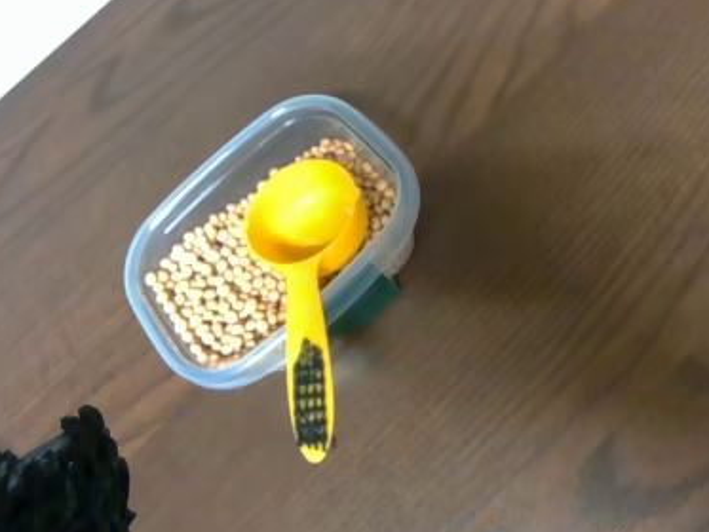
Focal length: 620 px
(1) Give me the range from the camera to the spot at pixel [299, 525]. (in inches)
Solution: Approximately 13.6in.
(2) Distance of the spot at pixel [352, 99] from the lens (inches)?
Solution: Approximately 16.9in.
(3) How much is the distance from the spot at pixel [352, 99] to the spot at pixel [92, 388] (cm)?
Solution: Approximately 25.9cm.
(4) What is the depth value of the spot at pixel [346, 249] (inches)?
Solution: Approximately 12.4in.
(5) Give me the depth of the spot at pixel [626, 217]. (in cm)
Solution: Approximately 33.4cm.
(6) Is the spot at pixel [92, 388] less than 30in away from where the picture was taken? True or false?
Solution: True.
